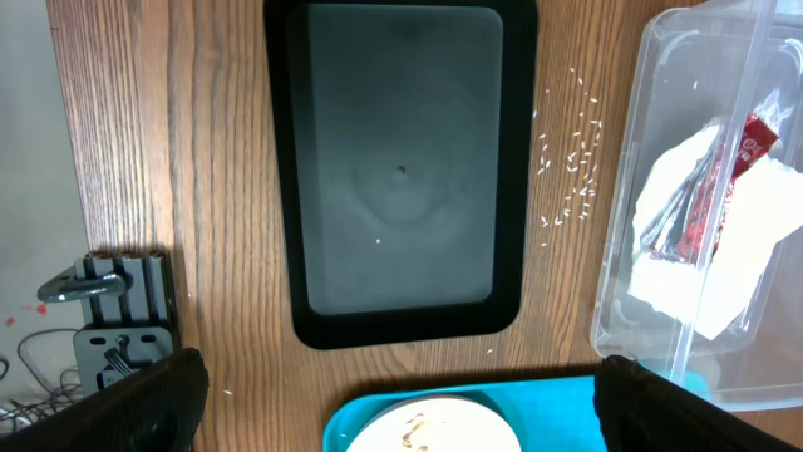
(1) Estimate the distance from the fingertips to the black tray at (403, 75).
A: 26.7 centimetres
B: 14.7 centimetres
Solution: A: 26.7 centimetres
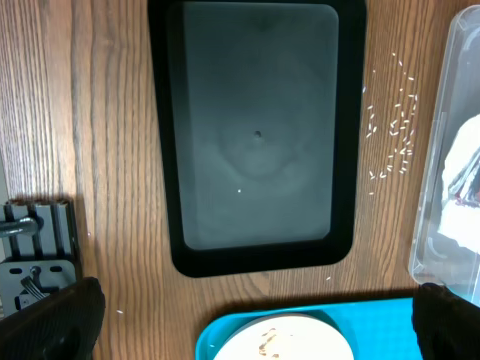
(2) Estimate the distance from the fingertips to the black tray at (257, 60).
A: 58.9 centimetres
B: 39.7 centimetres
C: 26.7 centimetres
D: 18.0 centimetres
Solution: C: 26.7 centimetres
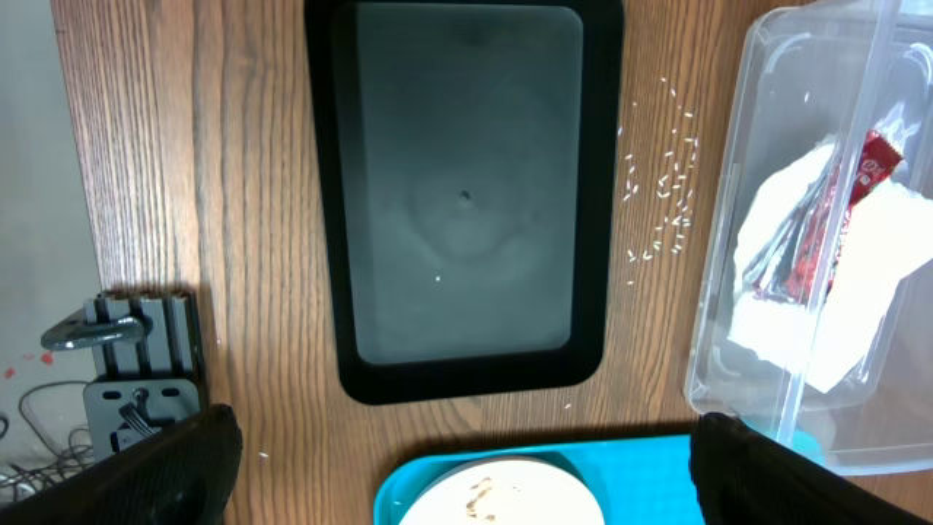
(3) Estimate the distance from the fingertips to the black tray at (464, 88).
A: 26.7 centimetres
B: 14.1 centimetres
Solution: A: 26.7 centimetres
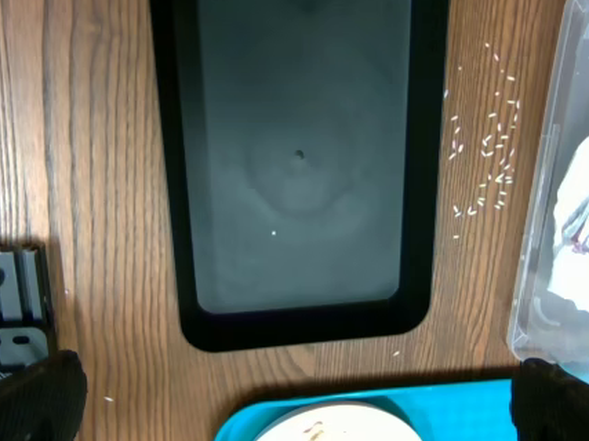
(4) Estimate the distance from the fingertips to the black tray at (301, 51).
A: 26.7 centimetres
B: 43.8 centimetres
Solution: A: 26.7 centimetres
